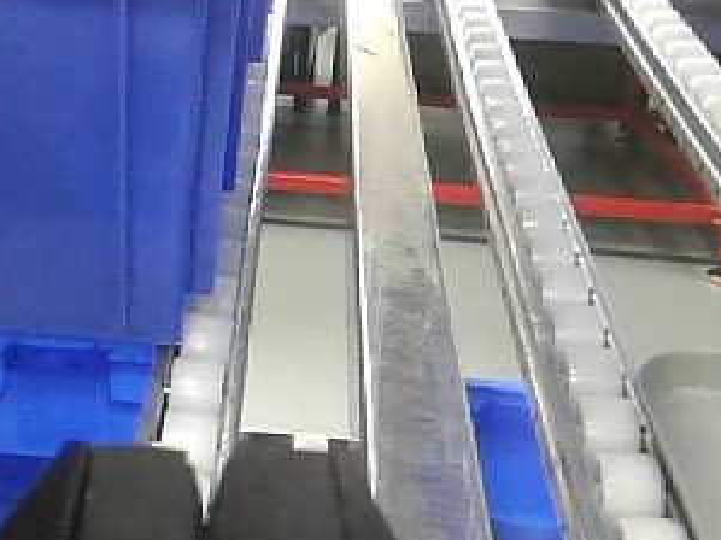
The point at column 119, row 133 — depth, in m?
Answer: Looks like 0.424 metres.
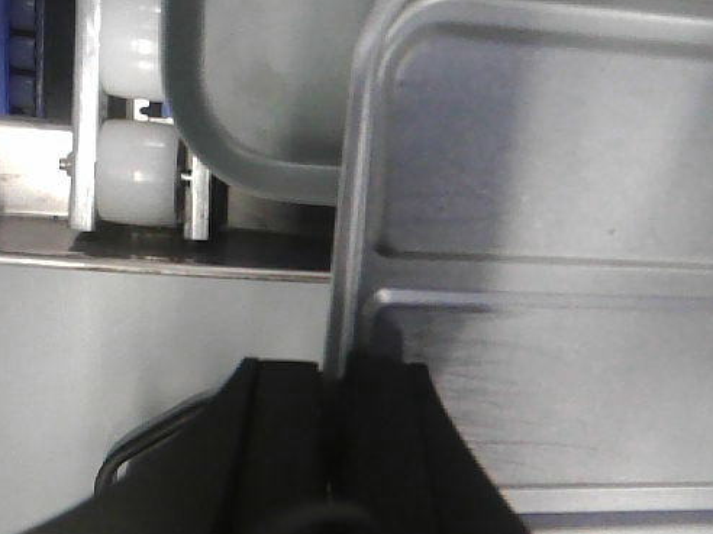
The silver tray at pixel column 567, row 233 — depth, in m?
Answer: Looks like 0.146 metres.
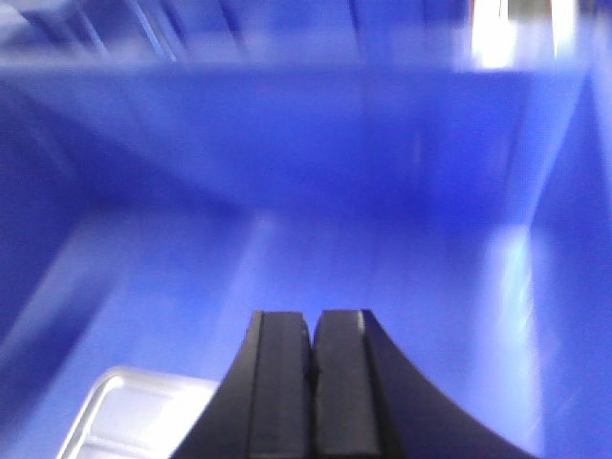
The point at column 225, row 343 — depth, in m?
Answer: Looks like 0.372 metres.
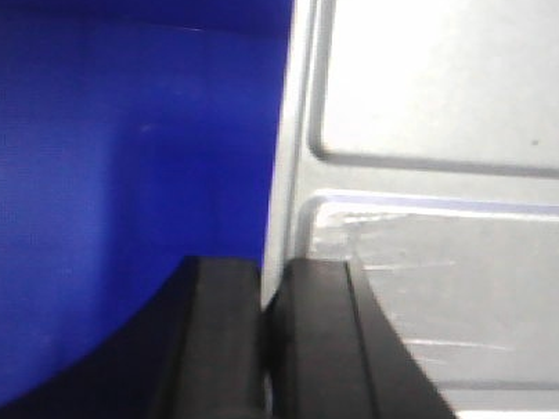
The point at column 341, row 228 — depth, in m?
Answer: Looks like 0.132 metres.
